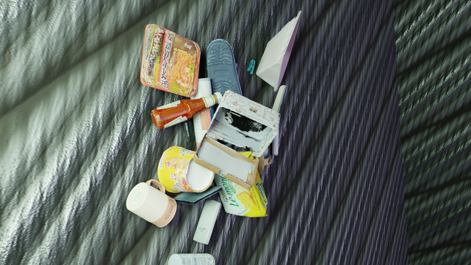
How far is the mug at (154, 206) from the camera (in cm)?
89.8
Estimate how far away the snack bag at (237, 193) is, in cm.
109.6
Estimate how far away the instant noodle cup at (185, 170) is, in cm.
96.2
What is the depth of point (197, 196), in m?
0.989
